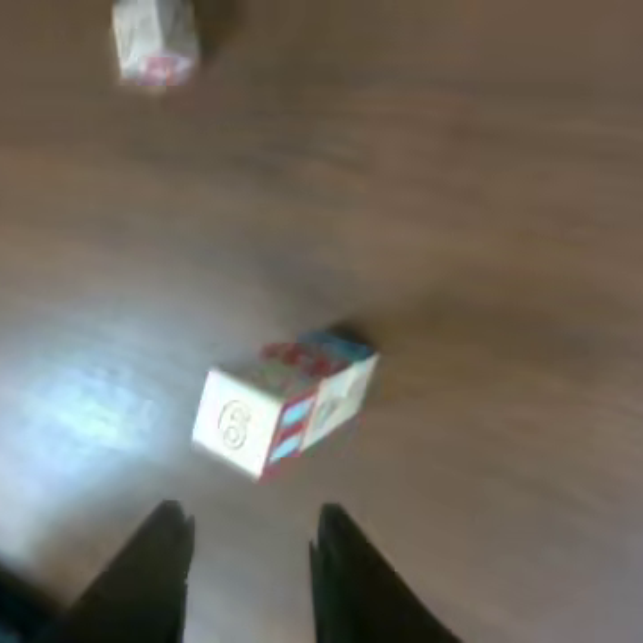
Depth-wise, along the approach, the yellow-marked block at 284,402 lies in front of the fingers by 0.090 meters.
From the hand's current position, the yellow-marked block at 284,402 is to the right.
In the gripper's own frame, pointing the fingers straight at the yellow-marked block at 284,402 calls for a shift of 0.012 meters to the right and 0.033 meters down.
